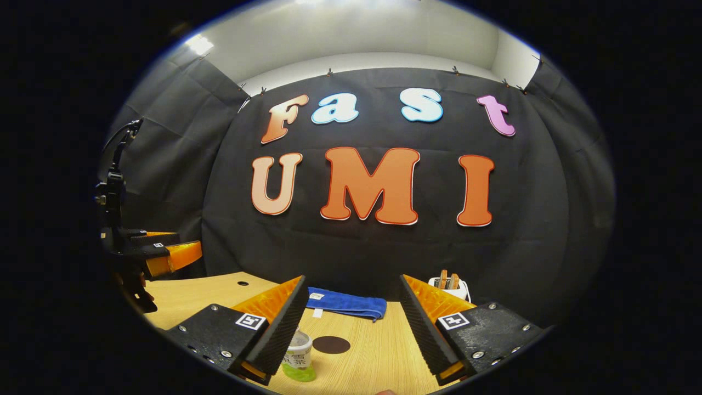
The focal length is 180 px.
farther from camera: the point at (427, 320) or the point at (404, 179)?
point at (404, 179)

How far away from the viewer does the point at (400, 127) sit? I need it in cm. Number only.
62.3

How far does the camera sit from the point at (231, 125)? I need it in cm. Number only.
94.8

